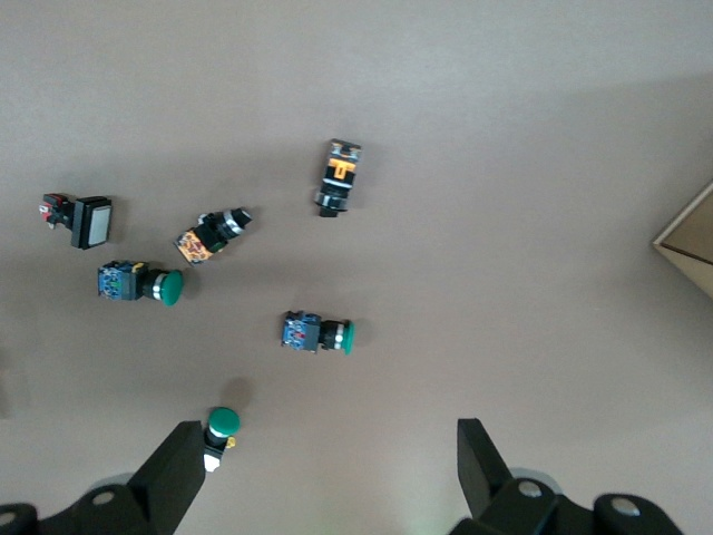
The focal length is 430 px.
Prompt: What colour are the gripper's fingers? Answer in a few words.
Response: Black

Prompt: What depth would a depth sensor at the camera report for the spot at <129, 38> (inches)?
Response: 15.6

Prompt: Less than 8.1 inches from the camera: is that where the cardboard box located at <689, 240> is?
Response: no

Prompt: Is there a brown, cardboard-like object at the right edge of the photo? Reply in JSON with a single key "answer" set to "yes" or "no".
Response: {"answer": "yes"}

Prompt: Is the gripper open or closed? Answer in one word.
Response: Open

